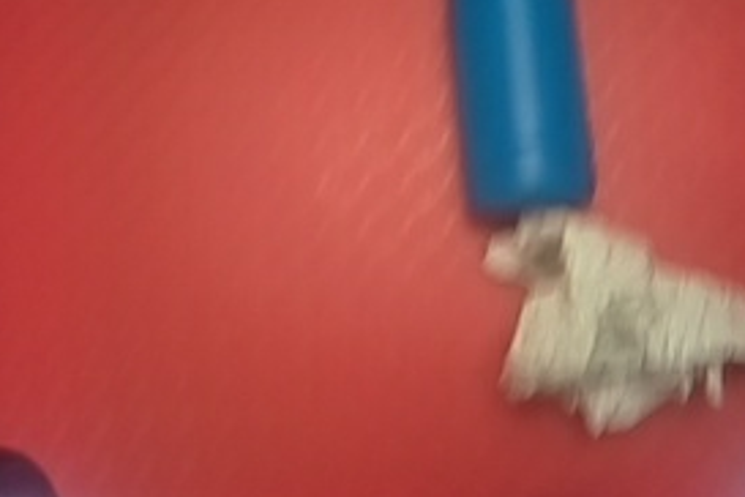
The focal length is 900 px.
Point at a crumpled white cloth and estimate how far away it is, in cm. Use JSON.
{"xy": [623, 318], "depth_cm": 23.1}
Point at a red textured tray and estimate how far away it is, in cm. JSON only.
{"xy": [53, 184], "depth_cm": 26.4}
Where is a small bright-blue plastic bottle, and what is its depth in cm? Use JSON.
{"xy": [517, 34], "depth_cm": 24.2}
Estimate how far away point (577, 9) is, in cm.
26.3
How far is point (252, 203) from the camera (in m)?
0.260
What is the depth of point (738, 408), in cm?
24.2
